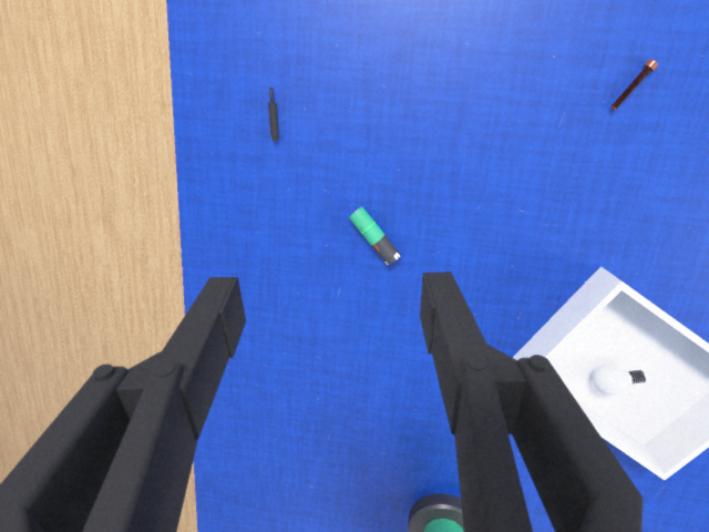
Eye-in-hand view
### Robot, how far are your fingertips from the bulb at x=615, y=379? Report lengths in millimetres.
402 millimetres

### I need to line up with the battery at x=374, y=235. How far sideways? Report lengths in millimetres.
Right: 30 millimetres

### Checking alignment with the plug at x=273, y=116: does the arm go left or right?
Left

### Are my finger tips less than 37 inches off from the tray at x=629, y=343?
Yes

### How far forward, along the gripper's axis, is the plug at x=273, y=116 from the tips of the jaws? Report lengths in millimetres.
314 millimetres

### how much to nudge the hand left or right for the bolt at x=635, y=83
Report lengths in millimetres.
Right: 254 millimetres

